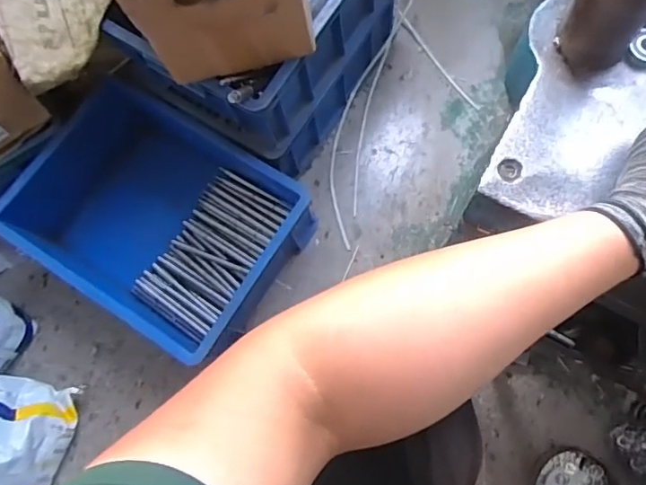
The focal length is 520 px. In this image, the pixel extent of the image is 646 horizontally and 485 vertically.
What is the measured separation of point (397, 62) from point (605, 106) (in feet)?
1.862

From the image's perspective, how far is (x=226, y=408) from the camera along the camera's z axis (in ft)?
0.903

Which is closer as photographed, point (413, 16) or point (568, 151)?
point (568, 151)

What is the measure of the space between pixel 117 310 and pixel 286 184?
31.9 centimetres

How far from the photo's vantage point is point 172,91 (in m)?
0.838

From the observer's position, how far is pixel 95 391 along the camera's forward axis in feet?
2.891

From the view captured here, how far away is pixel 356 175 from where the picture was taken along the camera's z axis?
0.926 meters

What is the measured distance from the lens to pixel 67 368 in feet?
2.941

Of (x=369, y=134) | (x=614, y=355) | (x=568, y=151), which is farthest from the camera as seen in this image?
(x=369, y=134)

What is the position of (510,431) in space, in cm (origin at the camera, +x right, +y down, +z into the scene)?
(29.0, 29.0, 80.2)

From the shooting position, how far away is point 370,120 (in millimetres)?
945

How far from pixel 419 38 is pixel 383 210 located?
0.356m

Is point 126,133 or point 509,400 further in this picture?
point 126,133

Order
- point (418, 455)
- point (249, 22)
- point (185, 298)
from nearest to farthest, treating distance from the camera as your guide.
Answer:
point (418, 455) → point (249, 22) → point (185, 298)

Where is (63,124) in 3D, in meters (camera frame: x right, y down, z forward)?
(-0.405, -0.188, 0.855)

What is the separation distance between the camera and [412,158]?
92.3 cm

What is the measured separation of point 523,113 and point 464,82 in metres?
0.523

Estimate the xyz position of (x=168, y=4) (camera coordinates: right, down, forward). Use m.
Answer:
(-0.156, -0.244, 0.538)

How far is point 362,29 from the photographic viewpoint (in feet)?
2.730

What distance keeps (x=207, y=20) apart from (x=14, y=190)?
0.439 metres

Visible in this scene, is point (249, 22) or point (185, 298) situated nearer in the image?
point (249, 22)

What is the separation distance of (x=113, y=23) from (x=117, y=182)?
29.4cm

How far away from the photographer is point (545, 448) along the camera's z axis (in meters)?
0.790
